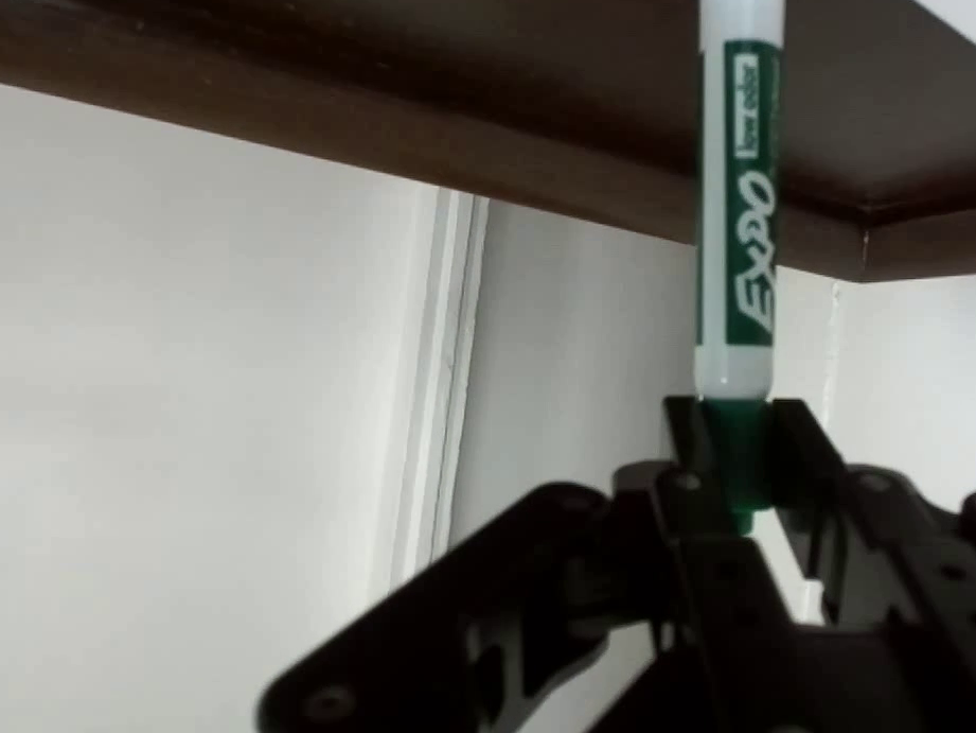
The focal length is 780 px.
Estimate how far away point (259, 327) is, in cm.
120.3
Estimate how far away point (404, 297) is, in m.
1.323
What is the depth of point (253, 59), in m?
0.255
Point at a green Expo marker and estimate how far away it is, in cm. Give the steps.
Pixel: (742, 147)
Edge pixels: (698, 248), (773, 250)
Size in pixels = sqrt((773 - 698)**2 + (250 - 248)**2) = 75 px
Actual size ~ 1.5 cm
Depth = focal length * actual size / size in pixels = 780 * 1.5 / 75 = 15.6 cm
